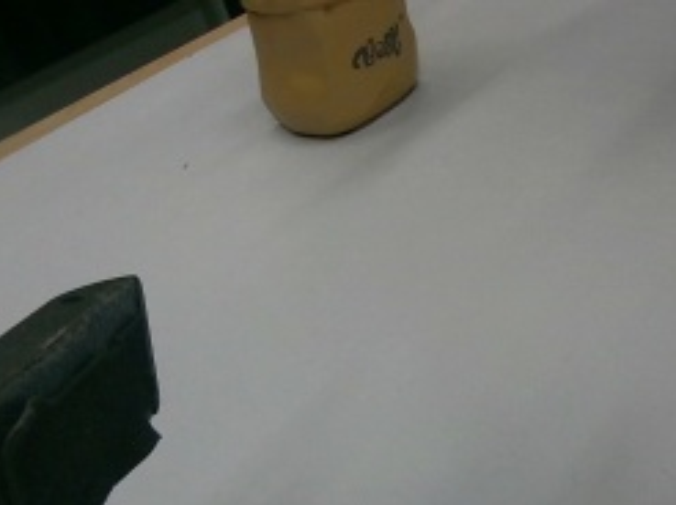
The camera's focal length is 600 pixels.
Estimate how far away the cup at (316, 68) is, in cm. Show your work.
Real size: about 7.8 cm
Opposite edges: (259, 68), (416, 68)
Size in pixels = 416 - 259 = 157 px
Distance from the camera = focal length * real size / size in pixels = 600 * 7.8 / 157 = 29.8 cm
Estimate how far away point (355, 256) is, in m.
0.228
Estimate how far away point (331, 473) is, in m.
0.162
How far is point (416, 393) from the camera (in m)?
0.175
